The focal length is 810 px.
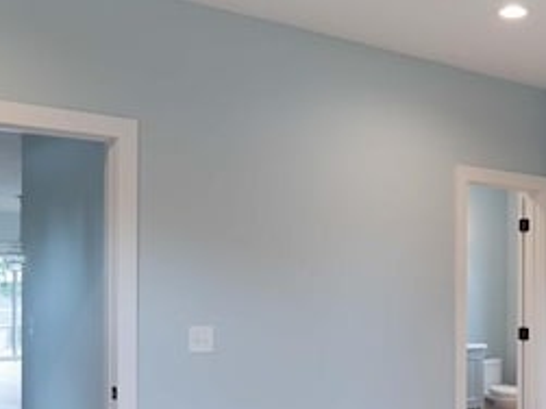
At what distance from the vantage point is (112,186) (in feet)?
12.4

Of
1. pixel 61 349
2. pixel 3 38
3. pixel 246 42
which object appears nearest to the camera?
pixel 3 38

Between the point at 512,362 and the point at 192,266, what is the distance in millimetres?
4463

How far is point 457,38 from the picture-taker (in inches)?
172

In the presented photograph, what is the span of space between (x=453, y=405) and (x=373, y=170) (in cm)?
151

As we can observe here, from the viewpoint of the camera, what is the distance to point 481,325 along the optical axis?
7596mm

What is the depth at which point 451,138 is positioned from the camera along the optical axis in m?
4.91

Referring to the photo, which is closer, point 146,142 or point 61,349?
point 146,142

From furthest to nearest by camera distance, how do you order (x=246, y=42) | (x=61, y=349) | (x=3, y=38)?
(x=61, y=349) → (x=246, y=42) → (x=3, y=38)

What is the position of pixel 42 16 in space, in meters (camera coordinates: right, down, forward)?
(-0.93, -0.76, 3.65)

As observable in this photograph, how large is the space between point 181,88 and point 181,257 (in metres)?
0.79

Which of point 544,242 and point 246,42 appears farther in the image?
point 544,242

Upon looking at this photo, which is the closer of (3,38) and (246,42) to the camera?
(3,38)

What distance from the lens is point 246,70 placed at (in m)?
4.17

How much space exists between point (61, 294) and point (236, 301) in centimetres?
147

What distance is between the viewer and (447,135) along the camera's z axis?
16.0 ft

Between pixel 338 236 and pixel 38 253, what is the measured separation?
2.09 metres

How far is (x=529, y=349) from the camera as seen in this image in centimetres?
524

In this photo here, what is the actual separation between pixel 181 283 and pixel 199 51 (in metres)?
1.10

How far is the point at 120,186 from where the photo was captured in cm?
376

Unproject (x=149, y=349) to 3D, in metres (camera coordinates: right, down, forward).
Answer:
(-0.55, 0.66, 3.75)

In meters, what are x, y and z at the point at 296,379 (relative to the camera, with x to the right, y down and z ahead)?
(0.12, 0.90, 4.16)

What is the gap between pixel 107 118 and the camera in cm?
376
